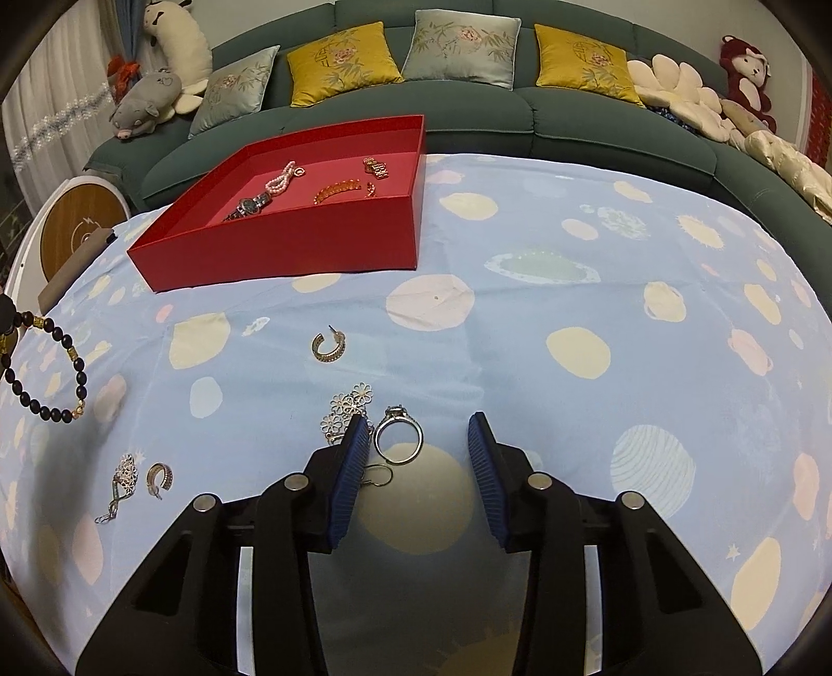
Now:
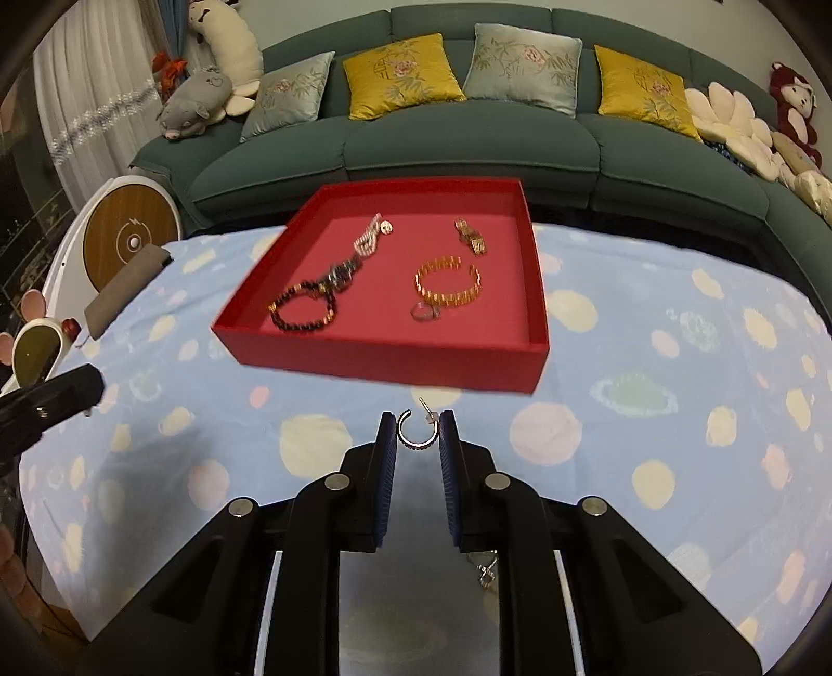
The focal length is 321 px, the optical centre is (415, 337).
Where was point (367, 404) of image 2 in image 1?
[253, 294]
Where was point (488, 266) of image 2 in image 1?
[388, 184]
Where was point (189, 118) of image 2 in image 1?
[139, 116]
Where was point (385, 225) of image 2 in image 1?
[298, 169]
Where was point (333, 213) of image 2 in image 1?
[256, 169]
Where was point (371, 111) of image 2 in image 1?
[311, 98]
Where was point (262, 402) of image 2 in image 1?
[165, 316]
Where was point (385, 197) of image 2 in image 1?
[301, 147]
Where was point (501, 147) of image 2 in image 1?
[433, 117]
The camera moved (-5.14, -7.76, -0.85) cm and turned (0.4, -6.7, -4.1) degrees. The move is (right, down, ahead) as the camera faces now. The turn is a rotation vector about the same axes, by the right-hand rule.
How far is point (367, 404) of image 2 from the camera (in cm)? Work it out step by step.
Match in image 1: (253, 294)
Lens distortion: too large to triangulate
Depth by eye ≈ 21.2 cm
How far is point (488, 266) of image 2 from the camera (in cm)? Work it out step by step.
Match in image 1: (388, 184)
Lens distortion: too large to triangulate
Depth by eye ≈ 29.1 cm
